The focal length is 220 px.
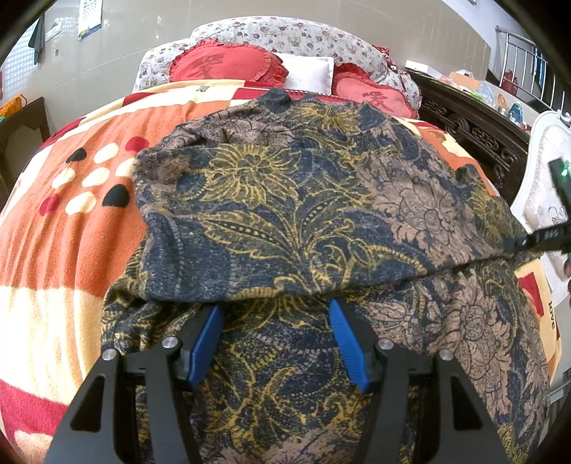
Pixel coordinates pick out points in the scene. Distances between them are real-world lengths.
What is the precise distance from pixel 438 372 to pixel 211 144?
223mm

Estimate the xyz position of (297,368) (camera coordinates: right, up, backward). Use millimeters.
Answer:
(10, -60, -92)

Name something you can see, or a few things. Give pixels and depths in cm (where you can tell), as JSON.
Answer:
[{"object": "white pillow", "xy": [307, 71], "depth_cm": 58.8}, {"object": "white chair", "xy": [546, 168]}]

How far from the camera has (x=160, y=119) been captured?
0.208 meters

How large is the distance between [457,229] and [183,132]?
0.290 metres

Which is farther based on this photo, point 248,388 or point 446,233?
point 446,233

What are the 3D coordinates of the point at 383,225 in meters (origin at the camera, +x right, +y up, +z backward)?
(0.080, 0.014, -0.150)

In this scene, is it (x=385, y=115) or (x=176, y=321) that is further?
(x=385, y=115)

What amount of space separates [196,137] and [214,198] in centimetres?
8.5

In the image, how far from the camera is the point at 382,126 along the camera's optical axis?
0.727 ft

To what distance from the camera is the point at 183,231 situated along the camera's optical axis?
0.393 feet

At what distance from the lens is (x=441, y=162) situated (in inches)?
9.24

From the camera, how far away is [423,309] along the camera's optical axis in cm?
11.2

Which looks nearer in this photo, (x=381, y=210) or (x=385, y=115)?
(x=381, y=210)

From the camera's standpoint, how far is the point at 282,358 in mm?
95

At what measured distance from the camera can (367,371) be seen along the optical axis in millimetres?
61

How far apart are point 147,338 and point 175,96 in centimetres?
32.8

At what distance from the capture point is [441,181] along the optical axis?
0.649 feet
